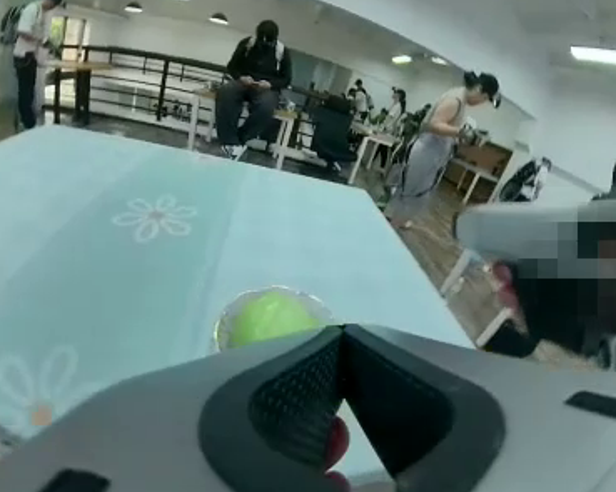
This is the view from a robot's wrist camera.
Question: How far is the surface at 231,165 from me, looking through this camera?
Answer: Somewhere near 0.738 m.

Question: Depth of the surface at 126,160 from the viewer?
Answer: About 0.571 m from the camera.

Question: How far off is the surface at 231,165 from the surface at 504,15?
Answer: That's roughly 4.697 m.

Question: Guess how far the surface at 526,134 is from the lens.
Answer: Its depth is about 3.475 m.

